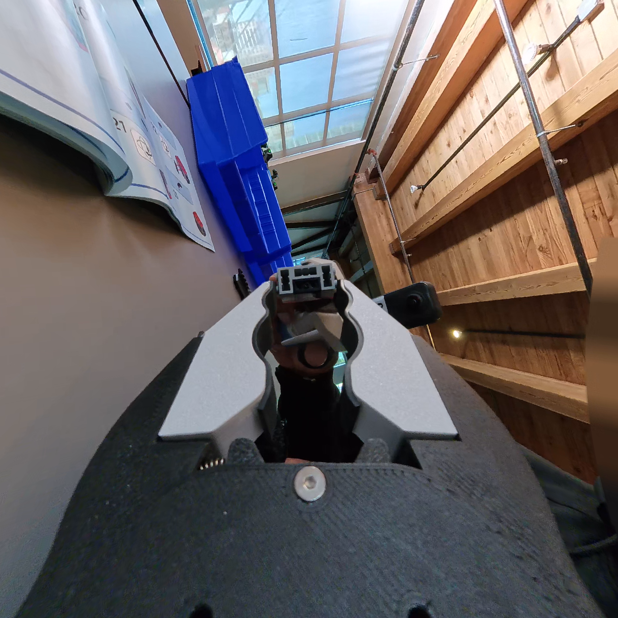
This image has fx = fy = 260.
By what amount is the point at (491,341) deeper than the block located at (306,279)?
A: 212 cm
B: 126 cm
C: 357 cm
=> C: 357 cm
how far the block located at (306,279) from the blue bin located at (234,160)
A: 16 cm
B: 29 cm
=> B: 29 cm
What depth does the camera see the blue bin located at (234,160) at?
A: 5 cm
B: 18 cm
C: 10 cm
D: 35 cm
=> D: 35 cm
